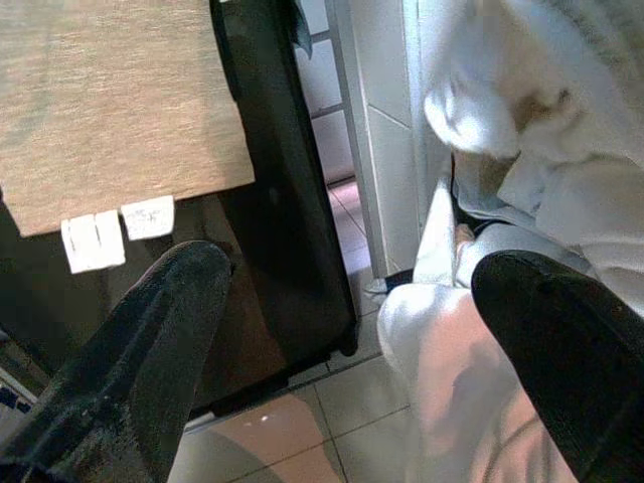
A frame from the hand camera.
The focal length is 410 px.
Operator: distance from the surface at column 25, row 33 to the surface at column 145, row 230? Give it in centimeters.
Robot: about 24.7 centimeters
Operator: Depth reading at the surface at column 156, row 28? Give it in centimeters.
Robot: about 44.6 centimeters
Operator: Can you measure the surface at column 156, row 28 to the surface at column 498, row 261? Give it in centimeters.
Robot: about 47.6 centimeters
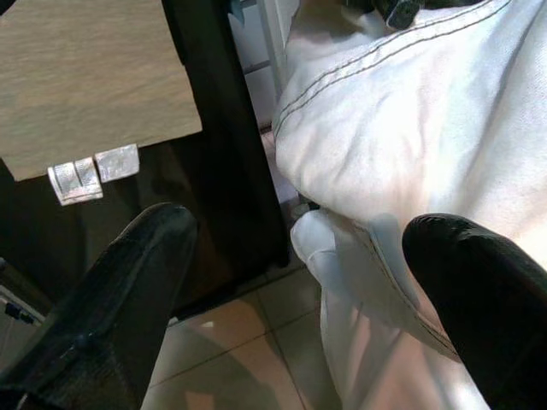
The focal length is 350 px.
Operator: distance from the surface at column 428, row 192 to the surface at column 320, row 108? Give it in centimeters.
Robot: about 5.9 centimeters
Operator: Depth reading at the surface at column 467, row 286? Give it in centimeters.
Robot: about 7.6 centimeters
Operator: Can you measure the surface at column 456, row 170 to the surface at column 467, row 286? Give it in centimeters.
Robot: about 6.6 centimeters
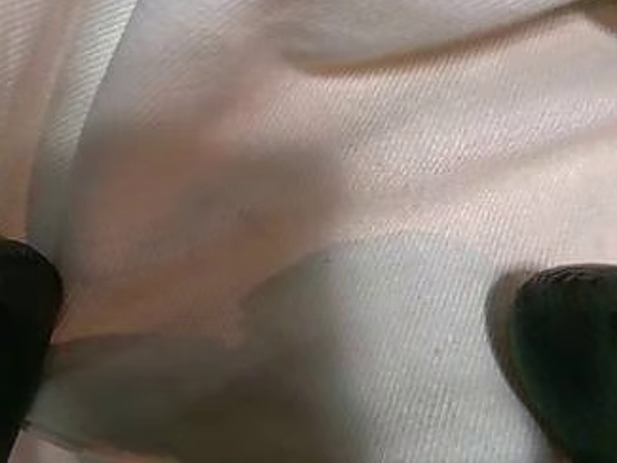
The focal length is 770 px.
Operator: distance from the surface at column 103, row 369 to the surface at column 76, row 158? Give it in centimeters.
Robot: about 3.0 centimeters
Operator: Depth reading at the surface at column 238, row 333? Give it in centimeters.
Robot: about 10.8 centimeters
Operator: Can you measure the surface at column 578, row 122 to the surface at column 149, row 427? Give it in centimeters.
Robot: about 7.5 centimeters
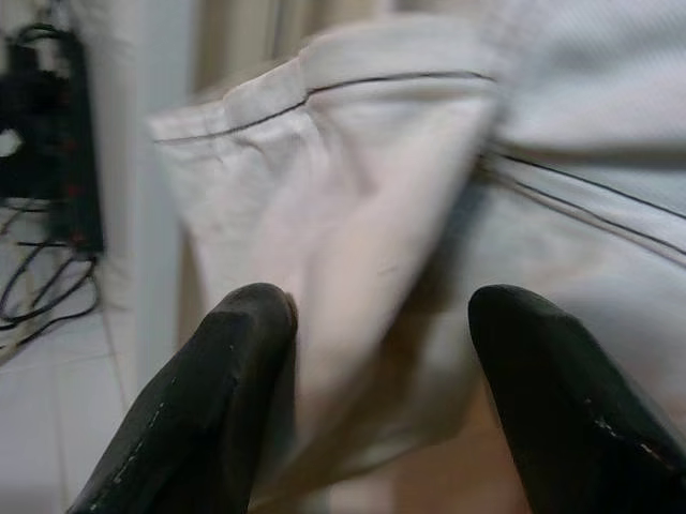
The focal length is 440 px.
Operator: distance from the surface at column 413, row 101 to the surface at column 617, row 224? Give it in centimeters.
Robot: about 4.9 centimeters
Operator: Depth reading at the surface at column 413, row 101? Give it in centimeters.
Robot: about 9.1 centimeters
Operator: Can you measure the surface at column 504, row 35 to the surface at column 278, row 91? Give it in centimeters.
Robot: about 5.6 centimeters
